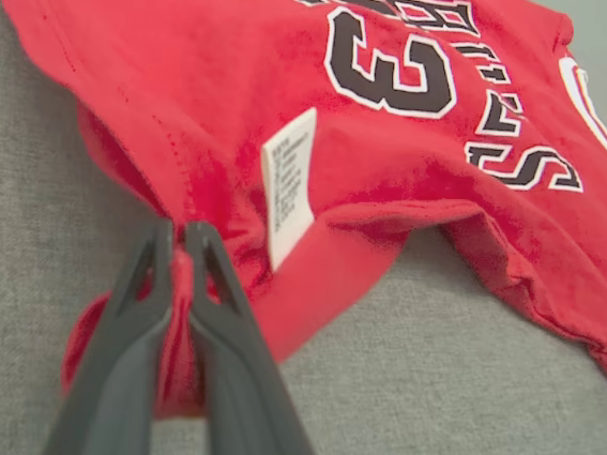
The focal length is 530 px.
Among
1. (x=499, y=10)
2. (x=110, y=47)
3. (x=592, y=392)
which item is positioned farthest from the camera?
(x=499, y=10)

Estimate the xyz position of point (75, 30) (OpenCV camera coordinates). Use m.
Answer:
(-0.079, -0.071, 0.172)

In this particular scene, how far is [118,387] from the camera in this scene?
0.065 meters

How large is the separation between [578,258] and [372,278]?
0.387 feet

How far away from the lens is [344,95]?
0.243 m

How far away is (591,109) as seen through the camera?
1.341ft

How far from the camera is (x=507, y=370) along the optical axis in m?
0.222

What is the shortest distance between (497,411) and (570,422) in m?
0.041

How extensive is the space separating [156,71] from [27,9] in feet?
0.166

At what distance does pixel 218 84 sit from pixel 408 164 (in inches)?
3.11

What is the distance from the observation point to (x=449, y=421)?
19.2 centimetres

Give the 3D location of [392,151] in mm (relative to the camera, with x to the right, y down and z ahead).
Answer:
(32, -29, 214)

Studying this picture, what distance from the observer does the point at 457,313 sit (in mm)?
221

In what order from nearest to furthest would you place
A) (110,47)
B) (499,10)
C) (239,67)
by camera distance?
(110,47) → (239,67) → (499,10)

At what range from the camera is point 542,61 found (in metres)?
0.392

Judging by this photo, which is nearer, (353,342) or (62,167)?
(62,167)

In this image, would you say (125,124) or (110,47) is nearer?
(125,124)

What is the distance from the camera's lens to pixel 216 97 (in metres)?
0.190

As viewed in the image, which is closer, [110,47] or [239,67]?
[110,47]

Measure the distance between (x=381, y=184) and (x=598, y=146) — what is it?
0.745 feet

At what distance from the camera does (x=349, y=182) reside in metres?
0.201

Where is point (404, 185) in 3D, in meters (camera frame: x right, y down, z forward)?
(0.037, -0.016, 0.218)

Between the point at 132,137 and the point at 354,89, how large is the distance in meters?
0.135
